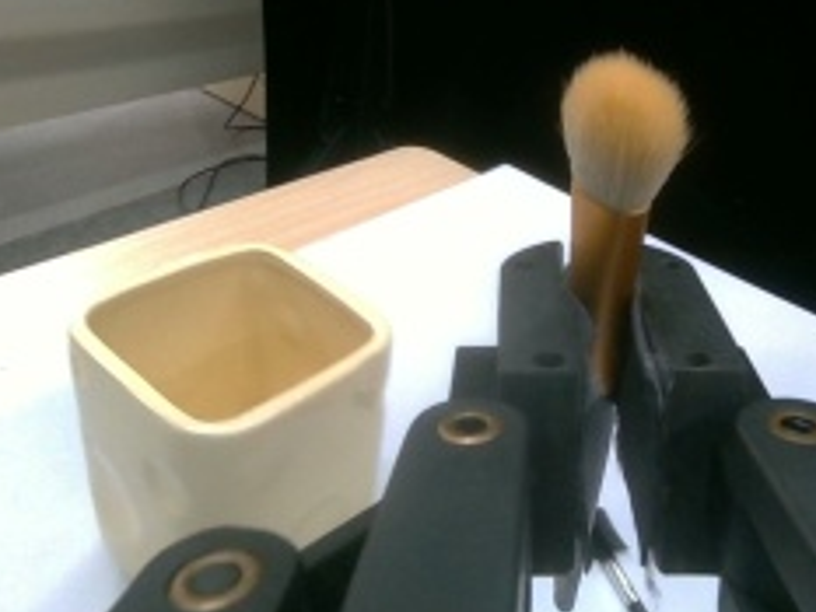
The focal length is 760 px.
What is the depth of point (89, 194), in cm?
171.9
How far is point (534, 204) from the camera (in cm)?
60.1
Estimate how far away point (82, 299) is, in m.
0.44
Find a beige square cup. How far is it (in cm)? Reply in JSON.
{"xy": [225, 354], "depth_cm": 30.4}
